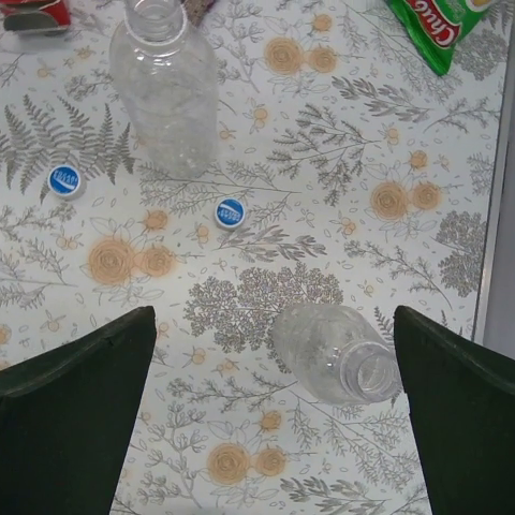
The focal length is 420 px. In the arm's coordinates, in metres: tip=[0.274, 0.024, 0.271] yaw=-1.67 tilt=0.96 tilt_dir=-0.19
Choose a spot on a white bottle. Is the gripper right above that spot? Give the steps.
White bottle: at (163, 64)
Spot straight below the gripper: (240, 303)
Offset right in the picture: about -0.052 m
Offset up in the picture: about 0.135 m
Picture right, in the arm's axes = (cos(yaw), sin(yaw)) = (cos(-1.67), sin(-1.67)) = (-0.099, -0.995)
Picture up, in the arm's axes = (-sin(yaw), cos(yaw)) = (0.995, -0.099)
Move = offset right * picture right + offset up * picture up = -0.052 * (-0.099, -0.995) + 0.135 * (0.995, -0.099) = (0.139, 0.038) m
New position = tip + move = (0.274, 0.024) + (0.139, 0.038) = (0.413, 0.062) m
Distance to move = sqrt(0.139^2 + 0.038^2) = 0.144 m
Lined up (within 0.02 m)? 0.144 >= 0.02, so no
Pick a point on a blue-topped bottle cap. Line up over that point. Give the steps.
Blue-topped bottle cap: at (230, 211)
Spot straight below the gripper: (240, 303)
Offset right in the picture: about -0.011 m
Offset up in the picture: about 0.084 m
Picture right, in the arm's axes = (cos(yaw), sin(yaw)) = (cos(-1.67), sin(-1.67)) = (-0.099, -0.995)
Picture up, in the arm's axes = (-sin(yaw), cos(yaw)) = (0.995, -0.099)
Move = offset right * picture right + offset up * picture up = -0.011 * (-0.099, -0.995) + 0.084 * (0.995, -0.099) = (0.085, 0.003) m
New position = tip + move = (0.274, 0.024) + (0.085, 0.003) = (0.359, 0.027) m
Distance to move = sqrt(0.085^2 + 0.003^2) = 0.085 m
Already lined up (within 0.02 m)? 0.085 >= 0.02, so no
